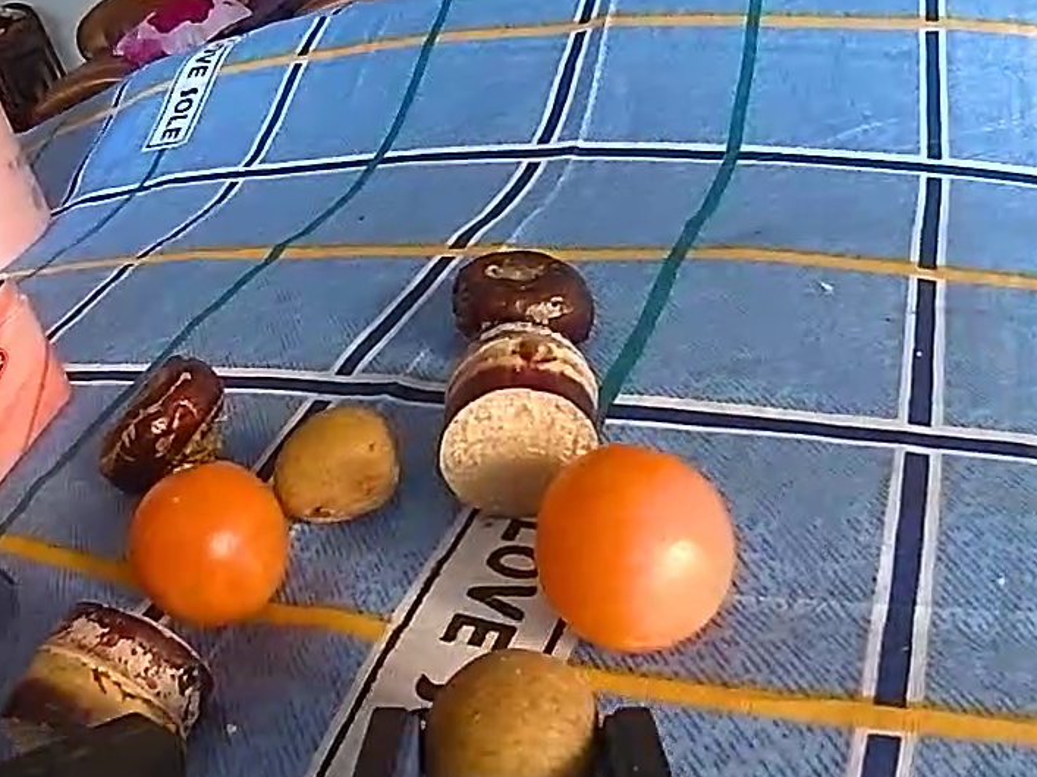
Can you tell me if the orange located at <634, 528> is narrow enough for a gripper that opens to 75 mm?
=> yes
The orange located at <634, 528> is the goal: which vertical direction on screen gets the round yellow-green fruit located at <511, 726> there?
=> up
